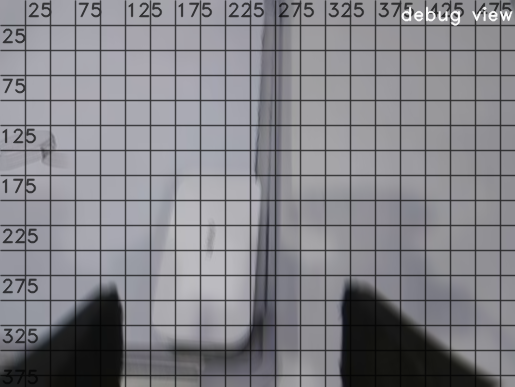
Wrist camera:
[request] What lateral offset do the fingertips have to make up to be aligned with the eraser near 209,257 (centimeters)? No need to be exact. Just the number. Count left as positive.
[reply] +1
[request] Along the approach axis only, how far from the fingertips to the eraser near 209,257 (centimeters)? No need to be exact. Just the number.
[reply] 17
